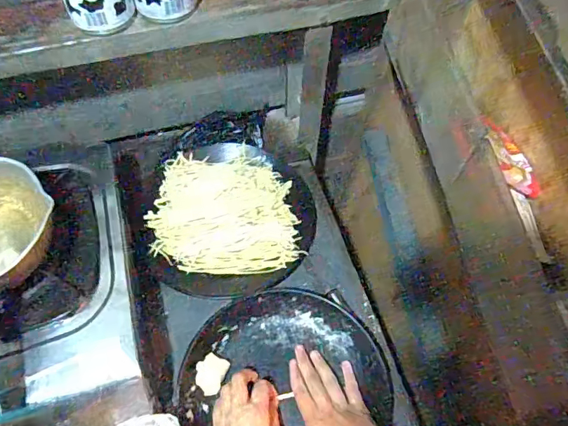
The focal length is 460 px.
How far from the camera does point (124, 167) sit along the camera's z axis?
0.697 meters

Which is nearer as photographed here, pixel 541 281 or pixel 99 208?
pixel 541 281

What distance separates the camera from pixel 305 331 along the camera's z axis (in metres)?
0.623

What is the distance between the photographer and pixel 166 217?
698 millimetres

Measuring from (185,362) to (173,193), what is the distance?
0.258 m

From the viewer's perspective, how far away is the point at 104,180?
60.0cm

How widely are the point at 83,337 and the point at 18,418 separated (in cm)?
9.6

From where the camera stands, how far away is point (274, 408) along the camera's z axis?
550mm

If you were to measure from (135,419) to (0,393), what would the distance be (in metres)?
0.139

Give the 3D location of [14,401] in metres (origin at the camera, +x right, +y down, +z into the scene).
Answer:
(-0.279, 0.193, 0.474)

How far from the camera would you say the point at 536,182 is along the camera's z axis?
0.389 meters

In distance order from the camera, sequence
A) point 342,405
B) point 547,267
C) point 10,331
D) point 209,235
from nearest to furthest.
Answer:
1. point 547,267
2. point 10,331
3. point 342,405
4. point 209,235

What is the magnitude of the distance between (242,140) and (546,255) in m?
0.492

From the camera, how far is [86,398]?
0.500 meters

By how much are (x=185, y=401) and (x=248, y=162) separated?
0.363 m

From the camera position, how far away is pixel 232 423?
0.516m

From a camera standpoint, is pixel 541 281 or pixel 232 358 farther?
pixel 232 358

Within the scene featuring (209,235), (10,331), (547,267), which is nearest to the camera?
(547,267)

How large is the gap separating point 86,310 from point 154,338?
10.6 cm

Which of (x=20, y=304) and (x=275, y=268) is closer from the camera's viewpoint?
(x=20, y=304)

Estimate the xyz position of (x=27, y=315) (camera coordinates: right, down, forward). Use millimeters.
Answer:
(-276, 110, 490)

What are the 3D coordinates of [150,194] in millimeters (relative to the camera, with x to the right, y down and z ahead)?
(-207, -30, 704)

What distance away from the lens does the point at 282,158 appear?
0.759 m
